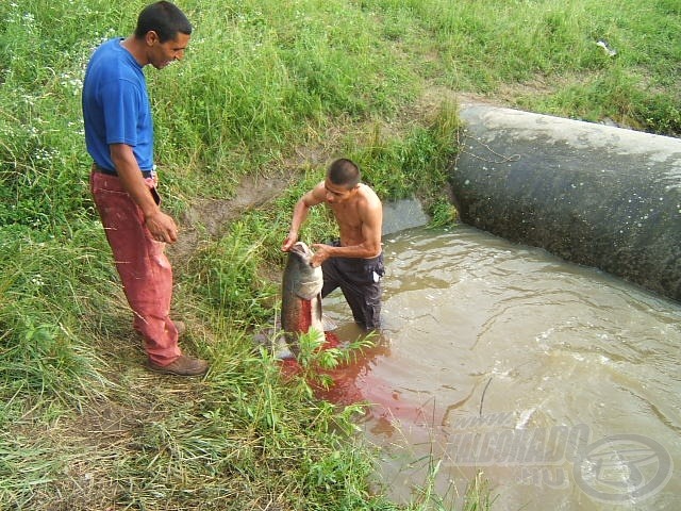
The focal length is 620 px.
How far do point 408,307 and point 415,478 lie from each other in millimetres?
1933

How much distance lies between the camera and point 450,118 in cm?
675

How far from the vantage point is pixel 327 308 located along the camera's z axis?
17.3ft

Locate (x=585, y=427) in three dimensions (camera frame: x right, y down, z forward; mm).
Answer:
(1577, 1105, 3982)

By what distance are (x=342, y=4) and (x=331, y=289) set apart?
495cm

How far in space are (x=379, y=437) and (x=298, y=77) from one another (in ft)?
13.7

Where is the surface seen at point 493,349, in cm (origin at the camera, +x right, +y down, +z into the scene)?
(117, 72, 474)

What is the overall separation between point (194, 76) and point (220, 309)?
259 cm

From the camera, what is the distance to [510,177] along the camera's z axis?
248 inches

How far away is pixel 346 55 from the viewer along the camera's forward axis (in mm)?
7195

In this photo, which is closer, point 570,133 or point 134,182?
point 134,182

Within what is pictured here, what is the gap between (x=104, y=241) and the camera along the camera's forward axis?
4367 millimetres

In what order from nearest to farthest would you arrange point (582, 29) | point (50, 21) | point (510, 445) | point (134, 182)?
point (134, 182), point (510, 445), point (50, 21), point (582, 29)

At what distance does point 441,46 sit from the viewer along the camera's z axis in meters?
8.31

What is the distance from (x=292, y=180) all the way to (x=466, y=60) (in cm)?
365

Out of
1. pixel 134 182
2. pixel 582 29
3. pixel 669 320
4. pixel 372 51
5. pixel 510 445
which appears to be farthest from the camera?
pixel 582 29

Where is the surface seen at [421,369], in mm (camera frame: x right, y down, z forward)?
(596, 837, 4531)

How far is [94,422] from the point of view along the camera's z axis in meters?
3.28

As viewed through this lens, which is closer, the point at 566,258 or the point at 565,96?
the point at 566,258

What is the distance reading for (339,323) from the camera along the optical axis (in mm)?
5059

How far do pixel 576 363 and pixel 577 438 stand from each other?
828 mm

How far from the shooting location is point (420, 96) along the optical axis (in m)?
7.34

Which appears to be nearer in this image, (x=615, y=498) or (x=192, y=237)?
(x=615, y=498)
